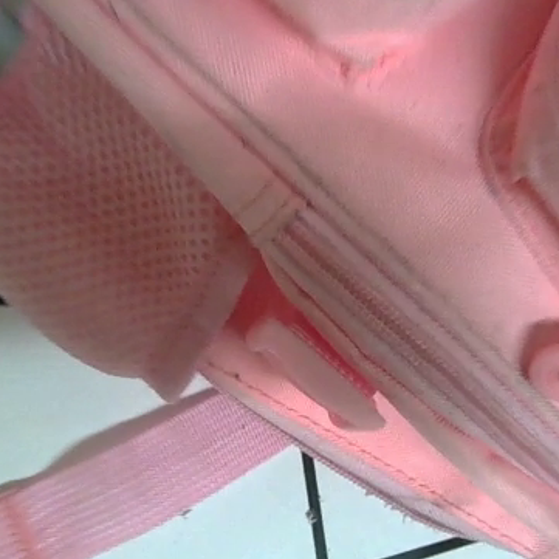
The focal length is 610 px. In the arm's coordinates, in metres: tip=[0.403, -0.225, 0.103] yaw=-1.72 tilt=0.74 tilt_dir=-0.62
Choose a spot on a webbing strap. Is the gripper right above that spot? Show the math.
Webbing strap: pixel (129, 485)
Going straight down, the gripper lands at: (150, 465)
Offset right in the picture ≈ -0.006 m
Offset up in the picture ≈ -0.006 m
Picture right, in the arm's axes = (cos(yaw), sin(yaw)) = (cos(-1.72), sin(-1.72)) = (-0.149, -0.989)
Picture up, in the arm's axes = (-sin(yaw), cos(yaw)) = (0.989, -0.149)
Move = offset right × picture right + offset up × picture up = -0.006 × (-0.149, -0.989) + (-0.006) × (0.989, -0.149) = (-0.005, 0.007) m
Goal = tip + move = (0.403, -0.225) + (-0.005, 0.007) = (0.398, -0.218) m
Distance to move = √((-0.005)² + 0.007²) = 0.009 m
Lined up (within 0.02 m)? 0.009 < 0.02, so yes
